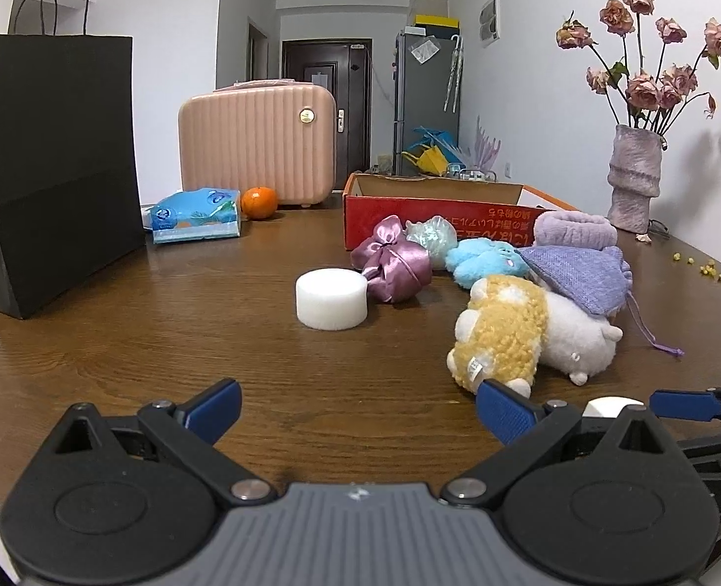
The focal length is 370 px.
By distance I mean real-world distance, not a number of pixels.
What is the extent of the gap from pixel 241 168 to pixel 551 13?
1557 mm

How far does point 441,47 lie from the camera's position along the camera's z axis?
8.450 feet

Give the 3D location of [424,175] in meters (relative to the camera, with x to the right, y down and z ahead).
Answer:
(0.525, -0.969, 2.915)

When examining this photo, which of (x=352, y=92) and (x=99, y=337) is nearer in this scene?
(x=99, y=337)

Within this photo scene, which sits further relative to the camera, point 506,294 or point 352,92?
point 352,92

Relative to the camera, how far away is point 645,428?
72 mm

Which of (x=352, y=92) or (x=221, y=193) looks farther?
(x=352, y=92)

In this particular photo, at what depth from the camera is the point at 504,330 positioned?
0.648ft

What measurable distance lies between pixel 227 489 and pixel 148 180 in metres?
3.27

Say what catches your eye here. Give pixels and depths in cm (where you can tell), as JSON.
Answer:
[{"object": "round sponge", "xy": [332, 298], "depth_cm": 28.3}, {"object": "orange", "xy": [259, 202], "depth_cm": 58.7}, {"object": "pink suitcase", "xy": [259, 144], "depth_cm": 61.3}, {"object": "tissue pack", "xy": [197, 215], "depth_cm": 47.8}, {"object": "black paper bag", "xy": [52, 168]}]

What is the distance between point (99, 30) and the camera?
6.476 feet

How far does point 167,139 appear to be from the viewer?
2496 millimetres

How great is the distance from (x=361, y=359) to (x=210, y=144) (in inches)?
21.60

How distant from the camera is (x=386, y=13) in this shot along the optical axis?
3699mm

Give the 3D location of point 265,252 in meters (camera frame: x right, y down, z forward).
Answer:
(-0.120, -0.051, 0.456)

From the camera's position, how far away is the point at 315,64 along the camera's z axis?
13.394 feet

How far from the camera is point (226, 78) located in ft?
8.28

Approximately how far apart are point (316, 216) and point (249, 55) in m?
3.44
